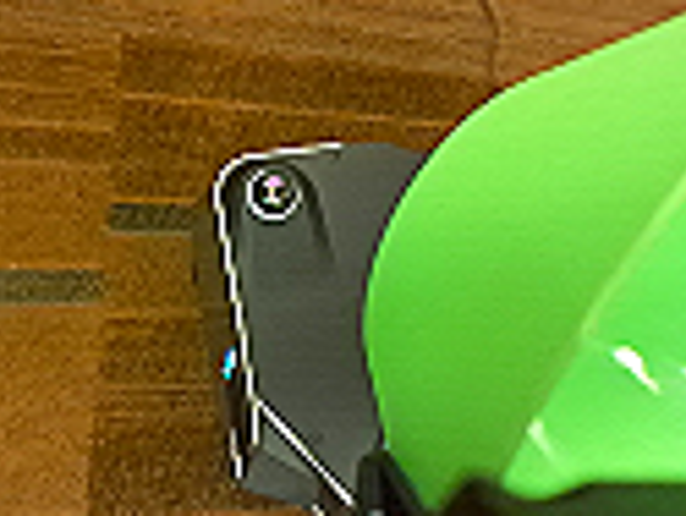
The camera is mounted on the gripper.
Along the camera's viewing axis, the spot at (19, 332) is 66.3cm out.
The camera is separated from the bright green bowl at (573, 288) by 9.4cm.
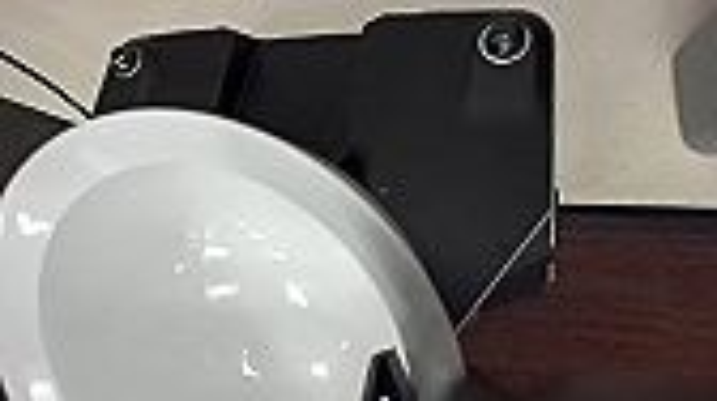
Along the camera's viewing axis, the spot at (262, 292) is 15.8cm out.
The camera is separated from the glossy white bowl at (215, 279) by 16.2cm.
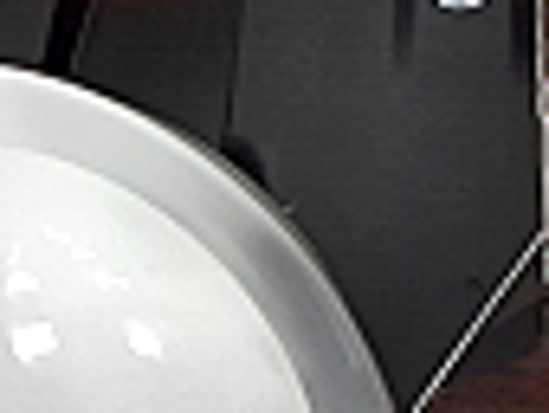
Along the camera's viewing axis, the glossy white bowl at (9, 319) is 14.9cm out.
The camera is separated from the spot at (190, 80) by 52.0cm.
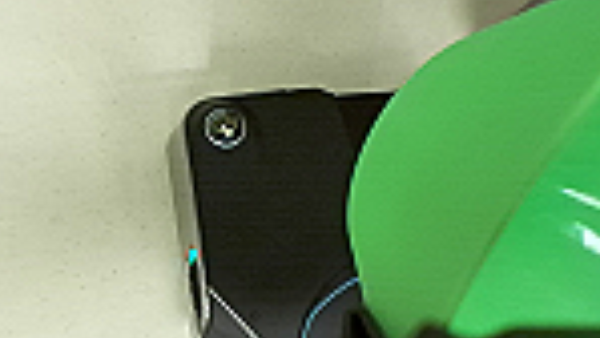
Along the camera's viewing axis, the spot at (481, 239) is 10.7cm out.
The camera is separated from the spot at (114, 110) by 75.0cm.
